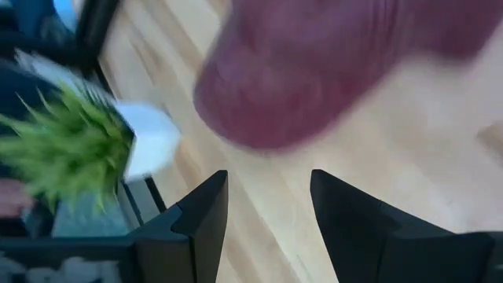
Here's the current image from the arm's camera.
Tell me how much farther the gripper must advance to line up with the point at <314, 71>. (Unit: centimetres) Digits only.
11.8
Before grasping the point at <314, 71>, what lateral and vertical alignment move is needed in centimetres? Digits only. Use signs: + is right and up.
[4.1, 3.7]
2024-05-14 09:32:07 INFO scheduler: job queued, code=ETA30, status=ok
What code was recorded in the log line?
The log line recorded the code ETA30.
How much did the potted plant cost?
The photo can't tell me that.
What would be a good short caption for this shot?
Gripper over a blurry maroon object
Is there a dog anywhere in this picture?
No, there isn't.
